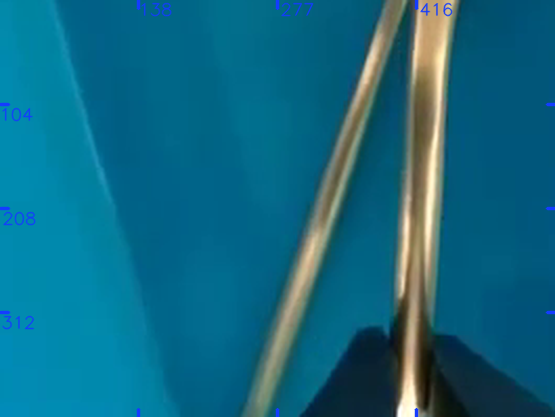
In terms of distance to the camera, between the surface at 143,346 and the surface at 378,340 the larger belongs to the surface at 143,346.
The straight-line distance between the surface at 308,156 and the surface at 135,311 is 5.5 cm.
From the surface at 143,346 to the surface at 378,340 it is 7.9 cm.
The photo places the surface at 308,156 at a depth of 14.2 cm.
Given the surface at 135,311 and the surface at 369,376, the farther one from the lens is the surface at 135,311.
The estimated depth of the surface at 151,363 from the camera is 16.2 cm.
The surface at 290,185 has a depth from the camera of 14.4 cm.
